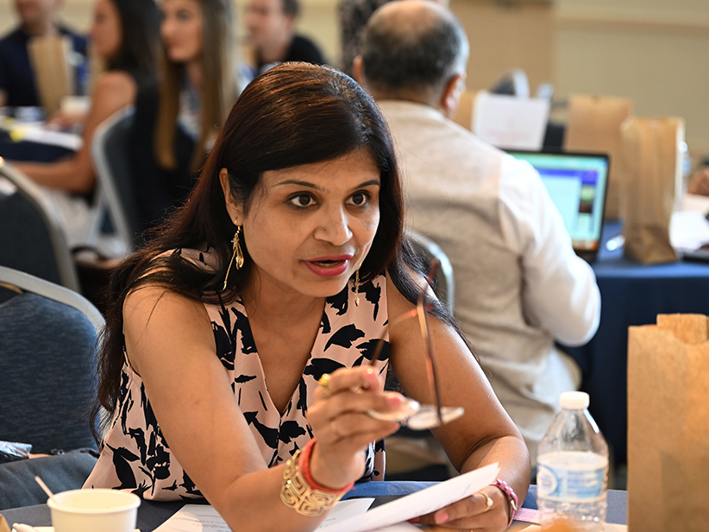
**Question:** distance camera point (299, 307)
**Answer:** 1.92 m.

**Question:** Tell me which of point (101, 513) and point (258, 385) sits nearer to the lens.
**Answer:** Point (101, 513).

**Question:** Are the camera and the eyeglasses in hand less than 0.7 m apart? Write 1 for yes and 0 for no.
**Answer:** 0

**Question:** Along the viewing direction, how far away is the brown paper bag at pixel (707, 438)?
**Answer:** 1.42 m.

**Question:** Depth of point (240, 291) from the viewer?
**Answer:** 1.90 m.

